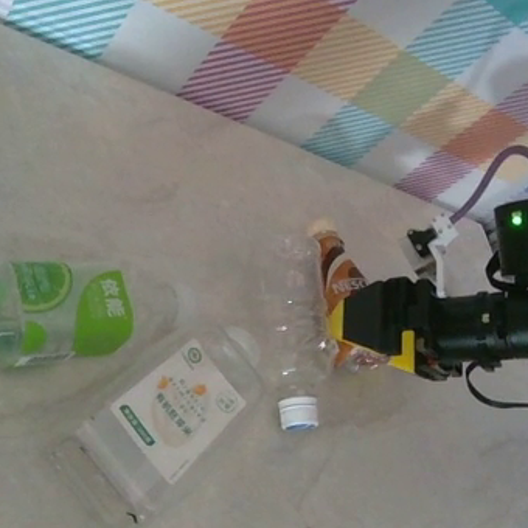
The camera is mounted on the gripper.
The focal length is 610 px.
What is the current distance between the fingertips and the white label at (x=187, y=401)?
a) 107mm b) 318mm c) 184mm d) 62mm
b
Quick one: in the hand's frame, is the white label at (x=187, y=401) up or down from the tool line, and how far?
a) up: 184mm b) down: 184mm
b
